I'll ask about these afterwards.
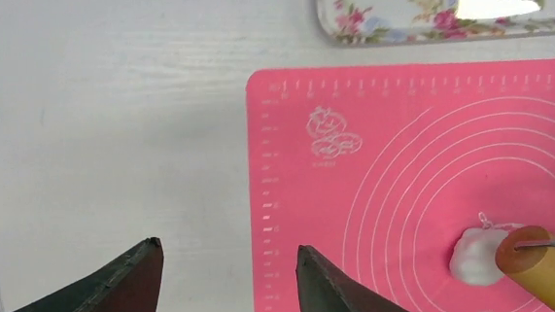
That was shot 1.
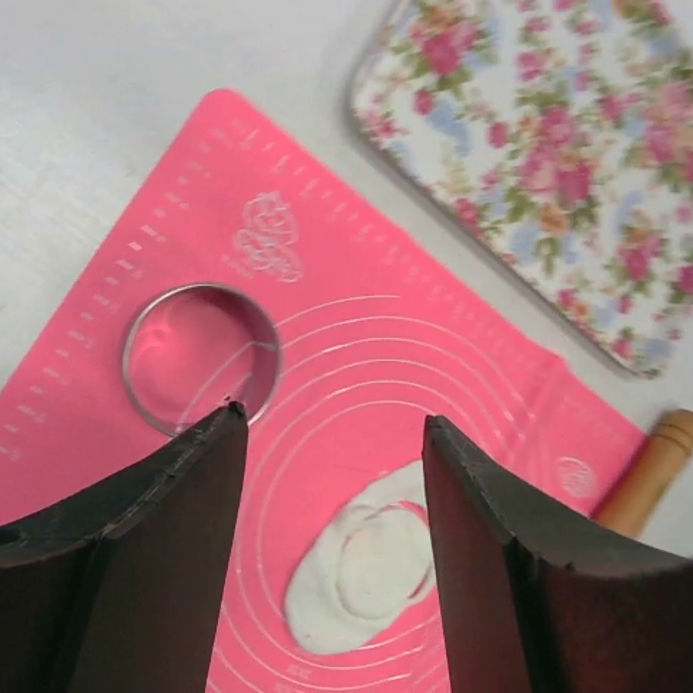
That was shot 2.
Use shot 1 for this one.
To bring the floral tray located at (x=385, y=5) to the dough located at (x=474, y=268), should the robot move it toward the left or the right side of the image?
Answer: Right.
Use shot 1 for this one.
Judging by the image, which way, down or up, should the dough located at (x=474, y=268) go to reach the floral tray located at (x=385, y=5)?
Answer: Up.
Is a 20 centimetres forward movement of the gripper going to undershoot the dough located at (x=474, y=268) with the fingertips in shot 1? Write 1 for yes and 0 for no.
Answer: 0
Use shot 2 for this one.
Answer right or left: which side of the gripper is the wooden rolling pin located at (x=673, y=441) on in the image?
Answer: Right.
